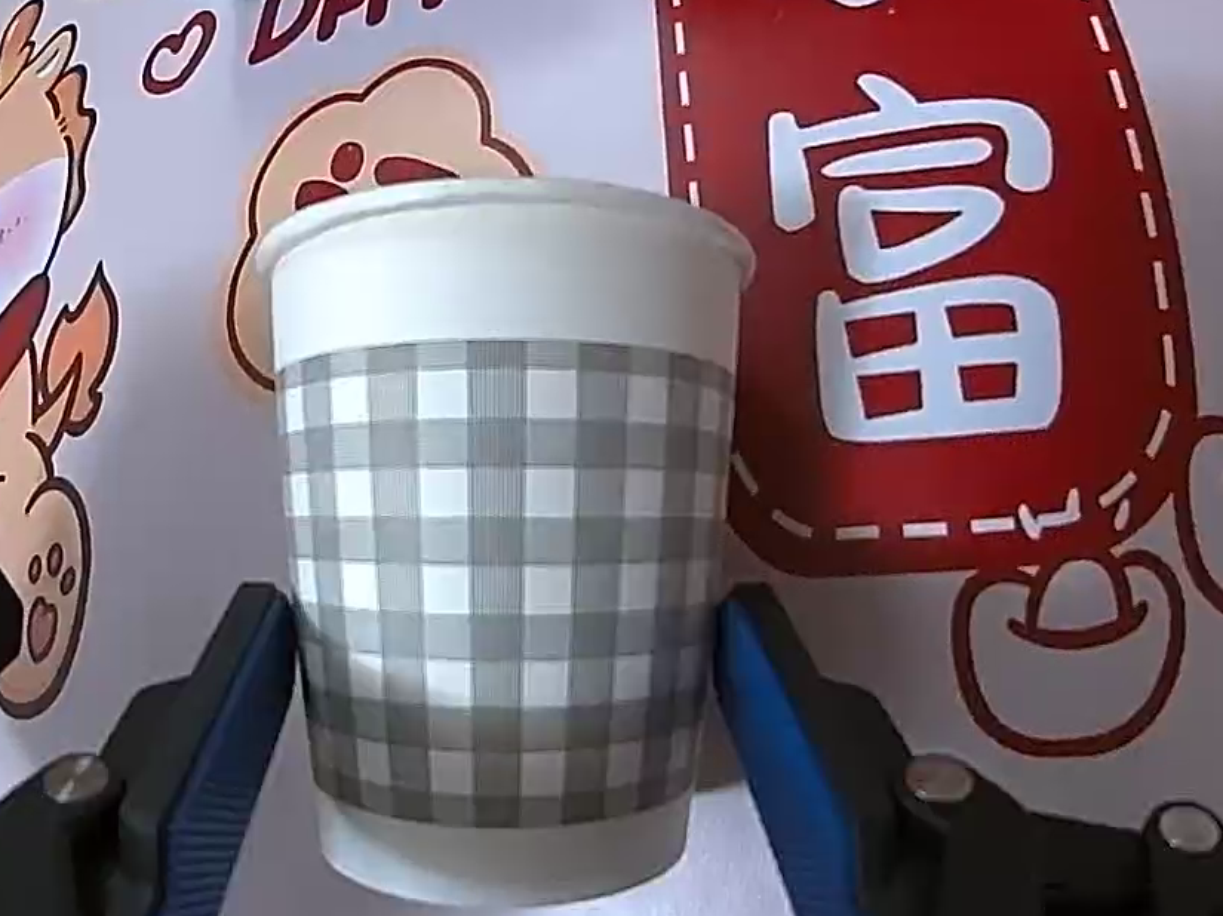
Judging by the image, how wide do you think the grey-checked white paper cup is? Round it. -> 6 cm
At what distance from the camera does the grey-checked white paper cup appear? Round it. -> 10 cm
